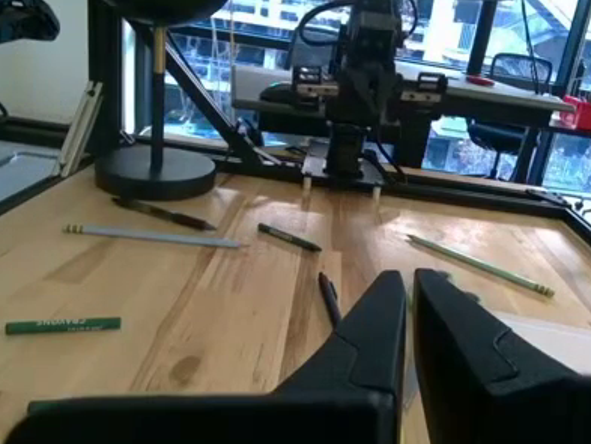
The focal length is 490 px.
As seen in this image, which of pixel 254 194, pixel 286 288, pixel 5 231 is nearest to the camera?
pixel 286 288

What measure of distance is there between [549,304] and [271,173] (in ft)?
1.411

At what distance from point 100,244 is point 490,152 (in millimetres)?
3076

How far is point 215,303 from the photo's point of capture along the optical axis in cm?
43.6

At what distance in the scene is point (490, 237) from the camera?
0.649 metres

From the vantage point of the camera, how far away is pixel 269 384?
0.349 m

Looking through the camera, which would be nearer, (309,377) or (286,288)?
(309,377)

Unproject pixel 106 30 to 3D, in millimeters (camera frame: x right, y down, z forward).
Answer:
(-258, -264, 703)

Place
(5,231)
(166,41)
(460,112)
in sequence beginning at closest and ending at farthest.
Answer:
(5,231) → (166,41) → (460,112)

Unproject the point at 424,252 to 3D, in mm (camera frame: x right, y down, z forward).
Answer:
(157, 36, 578)

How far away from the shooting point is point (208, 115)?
719 mm

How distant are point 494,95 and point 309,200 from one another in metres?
0.589

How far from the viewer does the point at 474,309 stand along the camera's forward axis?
81mm

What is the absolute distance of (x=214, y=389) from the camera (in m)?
0.342

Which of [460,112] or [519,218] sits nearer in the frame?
[519,218]

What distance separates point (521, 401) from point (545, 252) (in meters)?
0.649

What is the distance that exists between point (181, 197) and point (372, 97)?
0.891ft

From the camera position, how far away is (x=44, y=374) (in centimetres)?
34.2

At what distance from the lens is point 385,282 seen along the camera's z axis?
95 millimetres

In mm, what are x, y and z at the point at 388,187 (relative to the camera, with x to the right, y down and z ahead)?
(147, -54, 755)

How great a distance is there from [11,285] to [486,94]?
0.938 m

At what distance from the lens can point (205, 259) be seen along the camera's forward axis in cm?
50.5

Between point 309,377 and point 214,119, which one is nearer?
point 309,377
